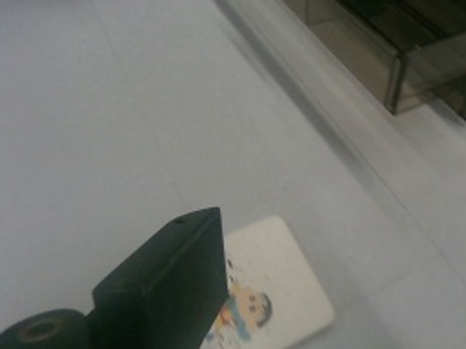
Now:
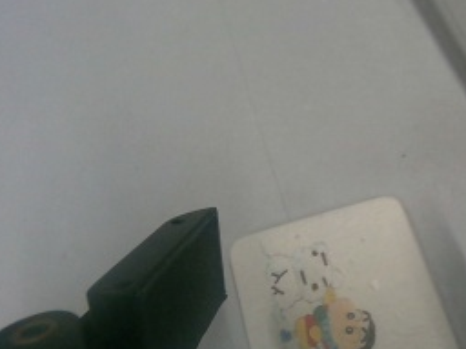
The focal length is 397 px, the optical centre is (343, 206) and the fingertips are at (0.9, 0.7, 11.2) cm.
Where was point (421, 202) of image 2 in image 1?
[299, 218]
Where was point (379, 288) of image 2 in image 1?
[272, 277]
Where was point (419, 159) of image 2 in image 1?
[295, 188]
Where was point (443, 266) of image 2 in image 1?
[319, 257]
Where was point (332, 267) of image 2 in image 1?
[236, 268]
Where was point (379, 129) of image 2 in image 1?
[264, 172]
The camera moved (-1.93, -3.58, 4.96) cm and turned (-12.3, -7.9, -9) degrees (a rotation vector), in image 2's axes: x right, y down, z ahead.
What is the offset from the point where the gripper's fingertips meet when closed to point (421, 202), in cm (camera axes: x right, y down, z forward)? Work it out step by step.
In image 1: (299, 218)
Lens distortion: small
Without the rotation = (299, 218) rotated by (12.3, 7.9, 9) degrees = (359, 129)
Disparity in y = 129 - 202 = -73 px
Pixels from centre = 129 - 206 = -77 px
Depth = (focal length · move down - pixels from centre · move ahead) / disparity = (397 · (-3.58) - (-77) · 4.96) / (-73) = (-1421.26 - (-381.92)) / (-73) = -1039.34 / (-73) = 14.2 cm
Right of the camera = (x - centre x) · depth / focal length = (421 - 343) · 14.2 / 397 = 2.8 cm
Down from the camera = (y - centre y) · depth / focal length = (202 - 206) · 14.2 / 397 = -0.1 cm
From the fingertips = (right, down, depth) - fingertips = (2.8, -0.1, 14.2) - (0.9, 0.7, 11.2) = (1.9, -0.8, 3.0) cm
Between the fingers? no
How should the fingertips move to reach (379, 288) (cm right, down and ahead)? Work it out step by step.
In image 1: (272, 277)
Lens distortion: small
Without the rotation = (272, 277) rotated by (12.3, 7.9, 9) degrees = (325, 183)
Disparity in y = 183 - 288 = -105 px
Pixels from centre = 183 - 206 = -23 px
Depth = (focal length · move down - pixels from centre · move ahead) / disparity = (397 · (-3.58) - (-23) · 4.96) / (-105) = (-1421.26 - (-114.08)) / (-105) = -1307.18 / (-105) = 12.4 cm
Right of the camera = (x - centre x) · depth / focal length = (379 - 343) · 12.4 / 397 = 1.1 cm
Down from the camera = (y - centre y) · depth / focal length = (288 - 206) · 12.4 / 397 = 2.6 cm
From the fingertips = (right, down, depth) - fingertips = (1.1, 2.6, 12.4) - (0.9, 0.7, 11.2) = (0.2, 1.9, 1.2) cm
Between the fingers? no
